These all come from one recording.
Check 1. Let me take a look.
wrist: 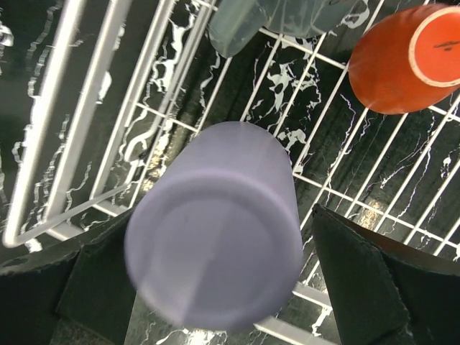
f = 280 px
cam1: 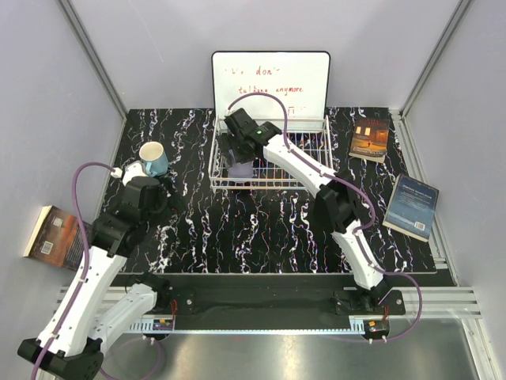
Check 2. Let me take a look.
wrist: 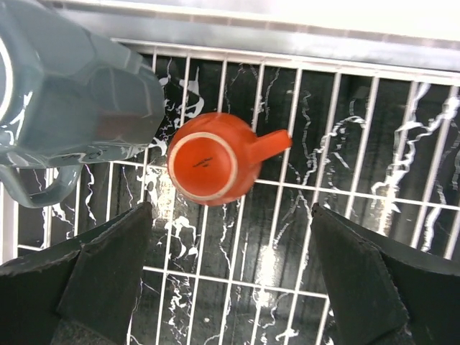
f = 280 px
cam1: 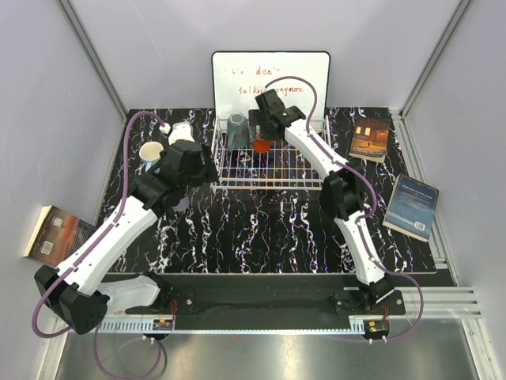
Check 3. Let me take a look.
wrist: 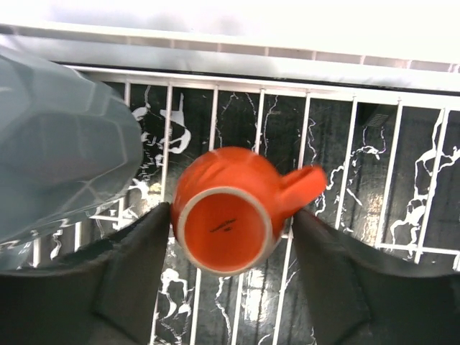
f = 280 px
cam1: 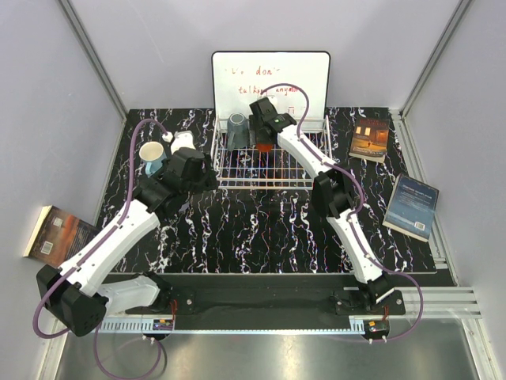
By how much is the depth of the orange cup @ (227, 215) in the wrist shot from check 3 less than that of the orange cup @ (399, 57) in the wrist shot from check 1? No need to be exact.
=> 2 cm
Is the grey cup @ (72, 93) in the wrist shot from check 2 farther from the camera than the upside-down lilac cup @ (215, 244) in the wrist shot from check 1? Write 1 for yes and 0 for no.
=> 1
